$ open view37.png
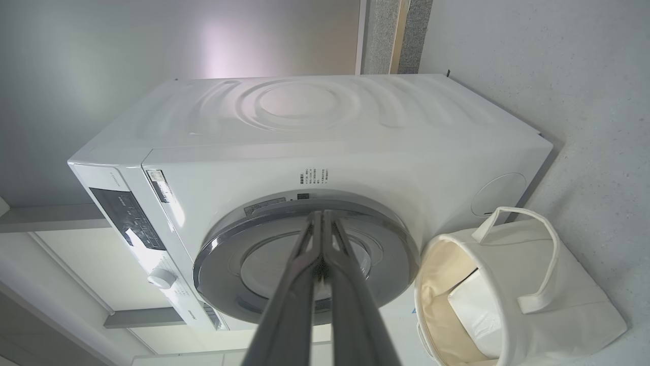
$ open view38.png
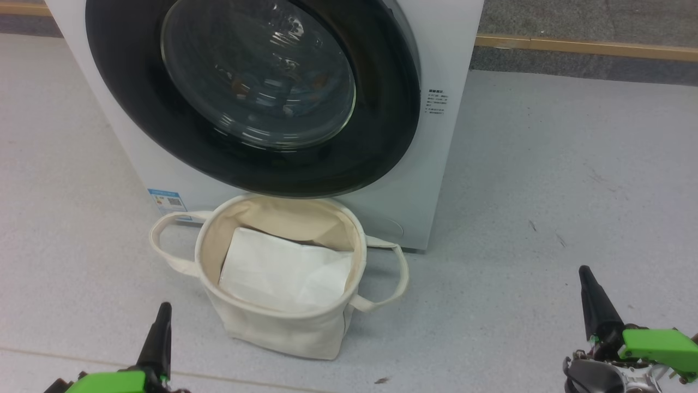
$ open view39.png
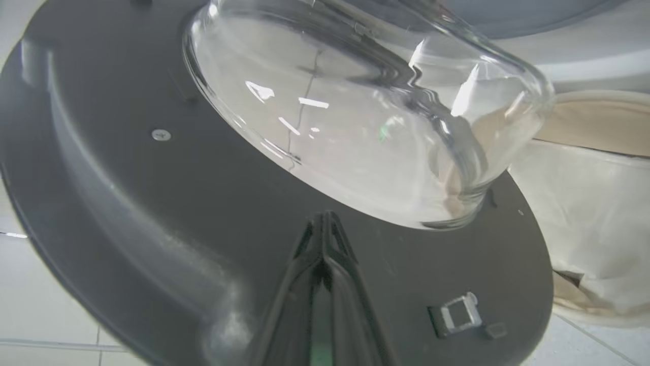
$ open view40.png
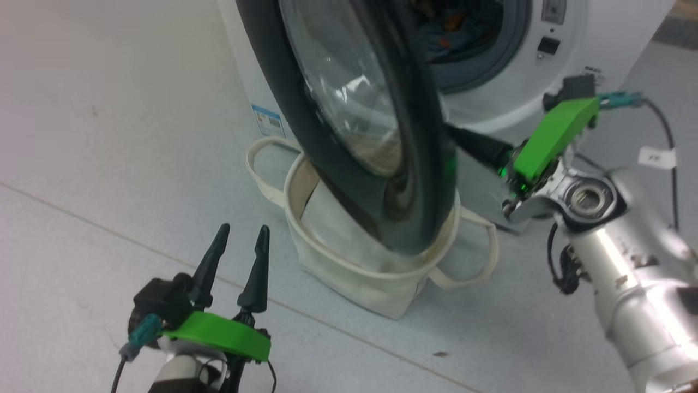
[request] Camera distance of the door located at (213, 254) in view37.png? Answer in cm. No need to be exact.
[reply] 46
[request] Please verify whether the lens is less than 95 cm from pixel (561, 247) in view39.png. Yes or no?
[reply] Yes.
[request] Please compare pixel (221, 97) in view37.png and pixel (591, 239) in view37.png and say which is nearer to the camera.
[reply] pixel (591, 239) in view37.png
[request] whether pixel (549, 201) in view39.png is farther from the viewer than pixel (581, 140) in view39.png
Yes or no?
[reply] Yes.
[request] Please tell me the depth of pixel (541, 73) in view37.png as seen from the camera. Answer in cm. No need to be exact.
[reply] 47
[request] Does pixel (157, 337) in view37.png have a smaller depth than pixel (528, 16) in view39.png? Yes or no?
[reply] No.
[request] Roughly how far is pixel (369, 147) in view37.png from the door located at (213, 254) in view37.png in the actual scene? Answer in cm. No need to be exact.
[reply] 35
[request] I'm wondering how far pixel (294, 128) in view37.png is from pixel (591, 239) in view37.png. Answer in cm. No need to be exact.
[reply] 56
